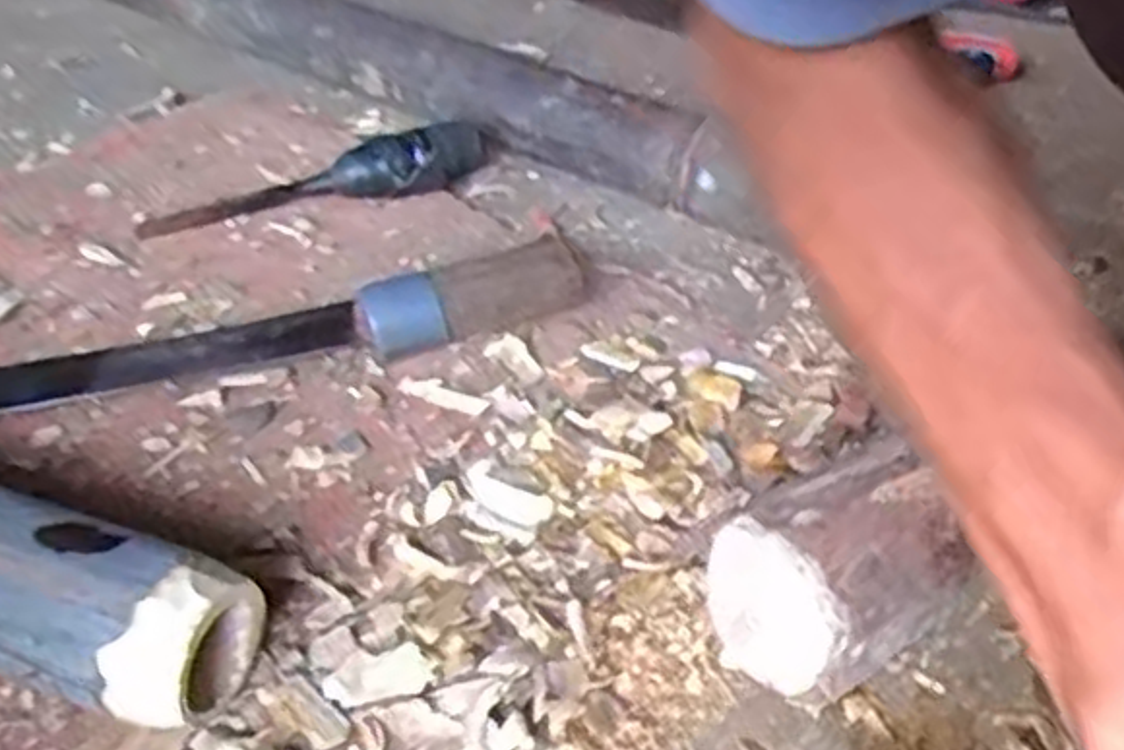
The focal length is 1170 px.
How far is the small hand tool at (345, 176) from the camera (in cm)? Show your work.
Opposite edges: (141, 222), (492, 147)
True size parallel to the image plane ≈ 21.0 cm
Apparent size = √((492 - 141)² + (222 - 147)²) = 359 px
Depth = focal length × true size / apparent size = 1170 × 21.0 / 359 = 68.4 cm
